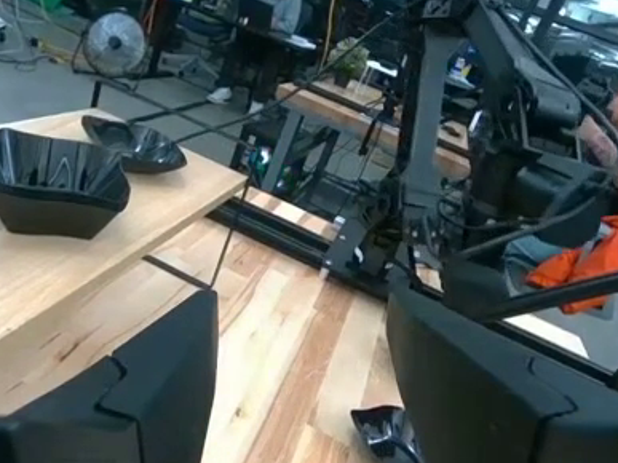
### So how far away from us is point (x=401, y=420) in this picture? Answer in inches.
19.1 in

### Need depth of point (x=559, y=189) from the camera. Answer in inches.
19.5 in

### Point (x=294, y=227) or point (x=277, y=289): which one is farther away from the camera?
Point (x=294, y=227)

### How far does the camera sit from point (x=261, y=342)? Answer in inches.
21.8 in

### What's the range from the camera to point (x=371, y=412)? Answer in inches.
19.2 in

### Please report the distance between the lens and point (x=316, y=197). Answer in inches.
110.0 in

